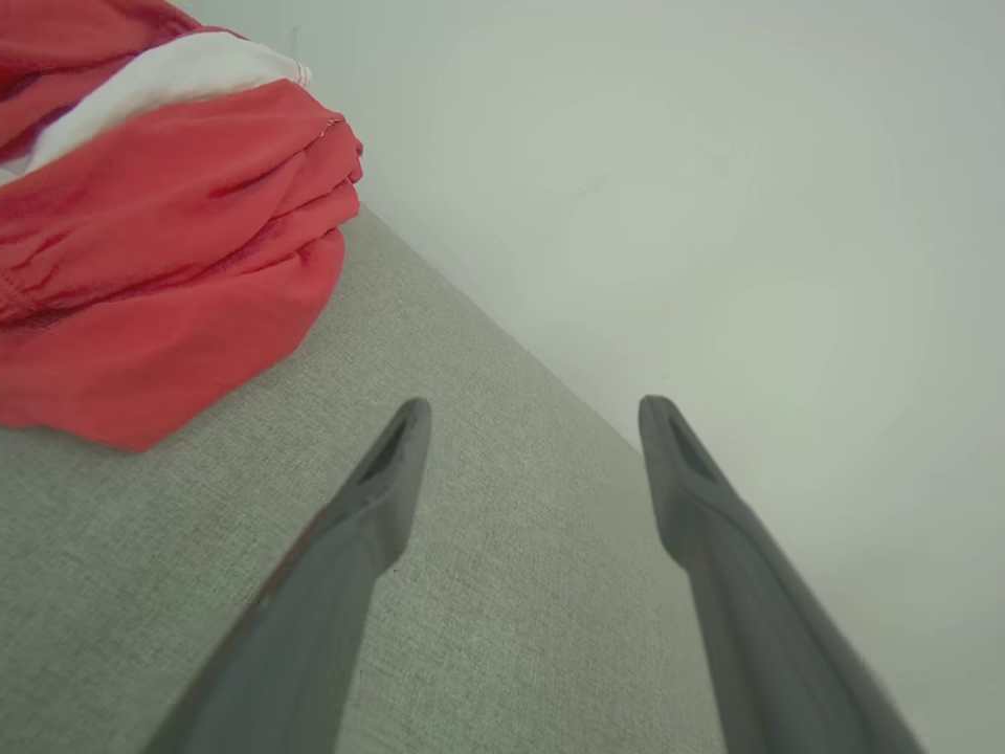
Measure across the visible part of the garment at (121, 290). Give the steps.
Physical size: about 12.5 cm
Edges: (49, 125), (180, 424)
Apparent size = sqrt((180 - 49)^2 + (424 - 125)^2) = 326 px
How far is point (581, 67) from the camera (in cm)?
51.4
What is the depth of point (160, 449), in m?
0.18
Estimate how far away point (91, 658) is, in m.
0.14
